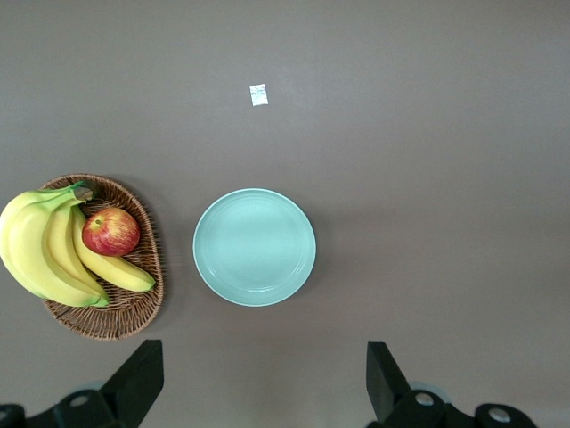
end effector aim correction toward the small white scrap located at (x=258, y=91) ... 35 millimeters left, then 224 millimeters up
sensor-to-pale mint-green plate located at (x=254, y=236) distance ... 575 millimeters
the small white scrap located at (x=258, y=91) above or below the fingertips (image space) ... above
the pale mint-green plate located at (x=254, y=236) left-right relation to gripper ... left
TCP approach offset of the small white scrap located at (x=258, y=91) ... 387 millimeters
